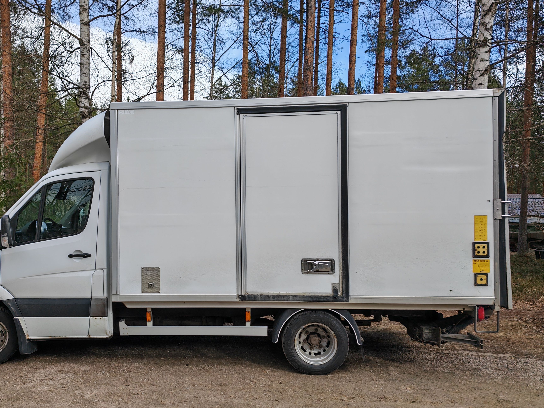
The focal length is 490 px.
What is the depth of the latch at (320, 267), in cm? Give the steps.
Edges: (301, 266), (334, 266)
Actual size: about 33.4 cm
Apparent size = 334 - 301 = 33 px
Depth = focal length * actual size / apparent size = 490 * 33.4 / 33 = 495.9 cm
